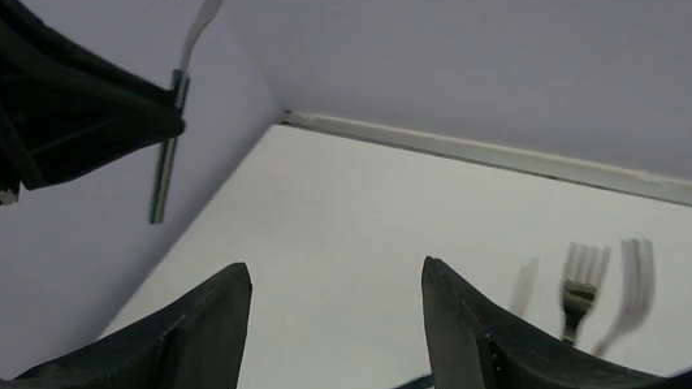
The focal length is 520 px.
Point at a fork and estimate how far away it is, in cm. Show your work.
Pixel: (575, 303)
Edge pixels: (562, 289), (595, 297)
Size in pixels = √((595 − 562)² + (297 − 289)²) = 34 px
True size ≈ 2.1 cm
Distance from the camera = focal length × true size / size in pixels = 520 × 2.1 / 34 = 32.1 cm
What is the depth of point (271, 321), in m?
0.66
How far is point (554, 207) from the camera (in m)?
0.62
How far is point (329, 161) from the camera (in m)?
0.81
